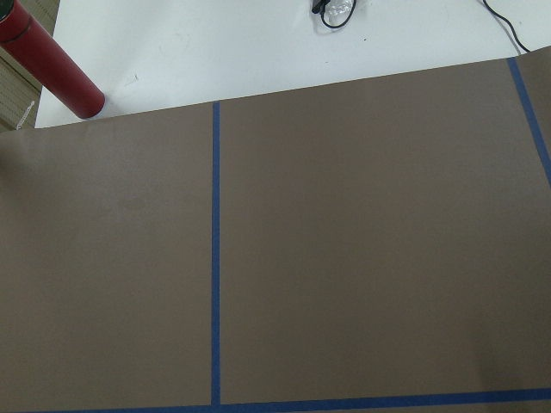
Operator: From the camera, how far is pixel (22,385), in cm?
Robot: Somewhere near 47.9cm.
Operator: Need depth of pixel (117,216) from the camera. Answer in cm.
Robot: About 54.1cm from the camera.
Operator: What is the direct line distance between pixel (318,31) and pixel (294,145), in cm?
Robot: Just about 31.1cm.
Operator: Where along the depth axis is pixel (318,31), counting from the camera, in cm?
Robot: The camera is 72.6cm from pixel (318,31).
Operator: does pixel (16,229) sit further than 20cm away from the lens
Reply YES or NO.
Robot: YES
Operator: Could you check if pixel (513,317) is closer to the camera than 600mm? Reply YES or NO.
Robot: YES
